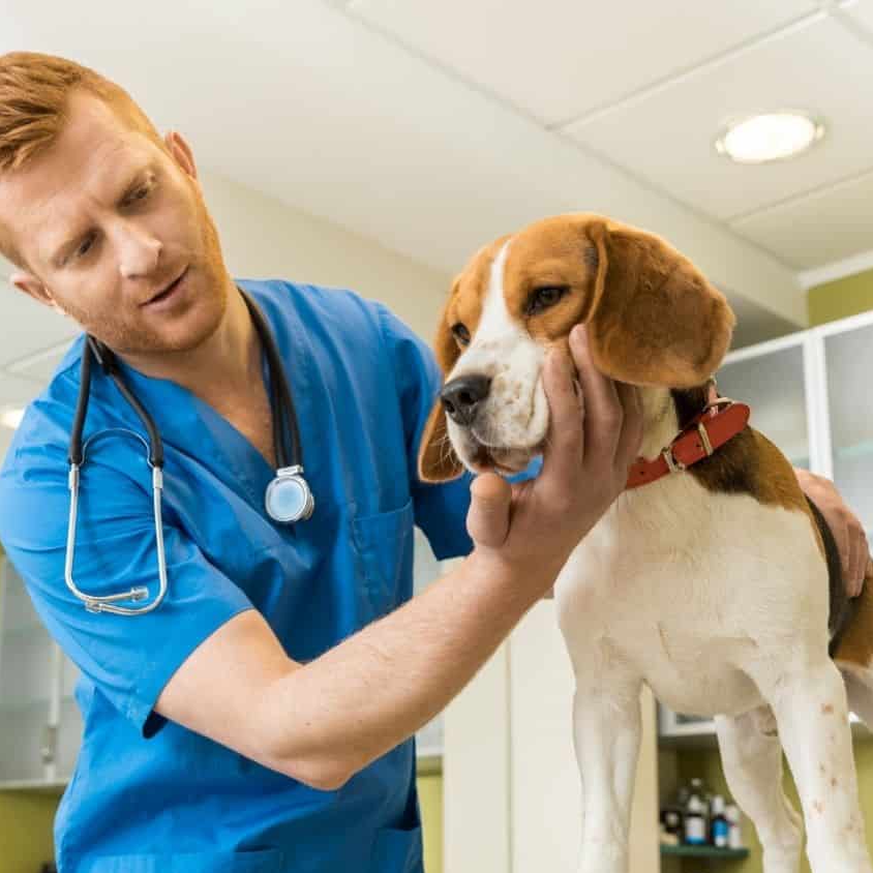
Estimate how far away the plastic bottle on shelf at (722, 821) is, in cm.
400.4
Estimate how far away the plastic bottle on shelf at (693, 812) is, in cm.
396.9
